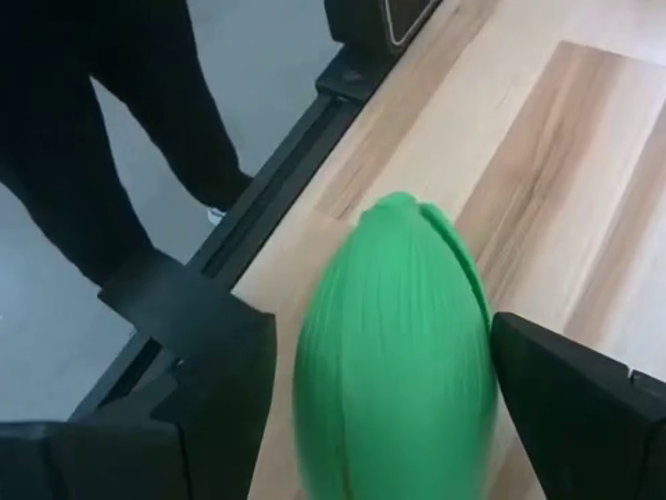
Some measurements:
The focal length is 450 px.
1. How far from the camera would you say the spot at (101, 396) is, in mm?
approx. 145 mm
2. depth check: the spot at (472, 167) beyond the spot at (24, 389)? True or false?
false
3. Tell me the distance from the viewpoint to the spot at (114, 363). [mm]
approx. 149 mm
